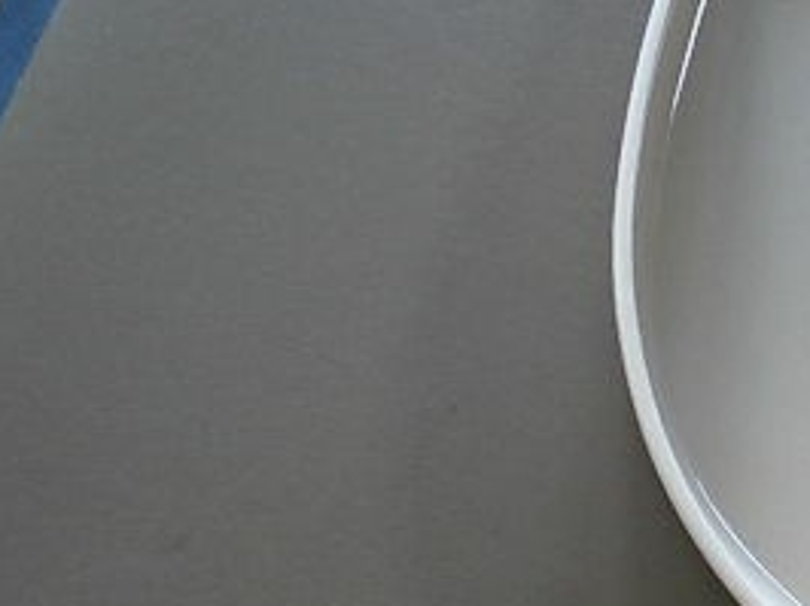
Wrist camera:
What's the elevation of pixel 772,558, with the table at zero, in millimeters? 0 millimeters
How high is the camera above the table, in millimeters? 267 millimeters
